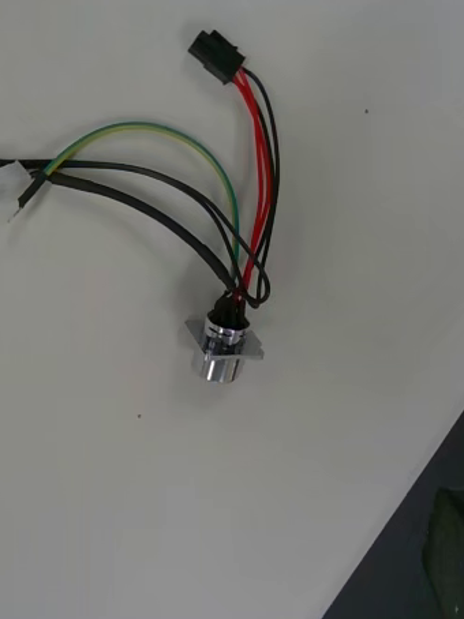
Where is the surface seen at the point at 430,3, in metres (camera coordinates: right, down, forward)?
(0.106, -0.163, 0.276)

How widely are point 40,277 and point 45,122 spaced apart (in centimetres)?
7.1

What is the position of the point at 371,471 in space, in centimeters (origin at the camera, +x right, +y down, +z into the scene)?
(8.0, 9.3, 32.0)

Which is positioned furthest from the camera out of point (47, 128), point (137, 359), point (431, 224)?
point (431, 224)

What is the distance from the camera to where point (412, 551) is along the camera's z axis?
338 millimetres

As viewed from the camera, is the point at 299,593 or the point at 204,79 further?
the point at 299,593

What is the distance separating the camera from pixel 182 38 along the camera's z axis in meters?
0.243

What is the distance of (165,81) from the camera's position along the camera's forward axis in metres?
0.244

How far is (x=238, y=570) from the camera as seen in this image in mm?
306

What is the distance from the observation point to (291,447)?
30.2 centimetres

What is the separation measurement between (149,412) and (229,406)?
0.042 metres

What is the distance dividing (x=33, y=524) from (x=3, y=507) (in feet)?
0.056

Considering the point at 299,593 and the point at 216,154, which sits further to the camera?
the point at 299,593

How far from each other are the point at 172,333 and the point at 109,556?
0.121 metres

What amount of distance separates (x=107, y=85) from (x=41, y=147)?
4.2cm

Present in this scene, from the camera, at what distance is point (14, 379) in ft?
0.823

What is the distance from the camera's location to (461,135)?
0.971ft

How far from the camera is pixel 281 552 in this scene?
31.2cm

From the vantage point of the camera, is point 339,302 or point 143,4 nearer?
point 143,4

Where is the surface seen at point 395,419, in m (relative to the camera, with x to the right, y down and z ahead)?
(0.093, 0.063, 0.318)

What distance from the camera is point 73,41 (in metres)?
0.229

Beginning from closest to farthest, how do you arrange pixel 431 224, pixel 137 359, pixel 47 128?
pixel 47 128 → pixel 137 359 → pixel 431 224

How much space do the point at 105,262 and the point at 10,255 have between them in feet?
0.143
